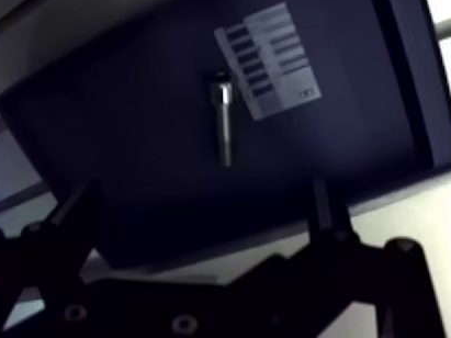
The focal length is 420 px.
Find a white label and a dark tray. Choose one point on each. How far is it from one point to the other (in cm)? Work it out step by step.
White label: at (259, 43), depth ≈ 19.1 cm
Dark tray: at (109, 114), depth ≈ 21.0 cm
Difference across the image ≈ 8.7 cm
Depth difference = 21.0 - 19.1 = 1.9 cm
Distance = √(difference across the image² + depth difference²) = √(8.7² + 1.9²) = 8.9 cm
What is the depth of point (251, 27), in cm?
18.8
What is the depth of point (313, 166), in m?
0.223
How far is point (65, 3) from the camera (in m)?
0.187
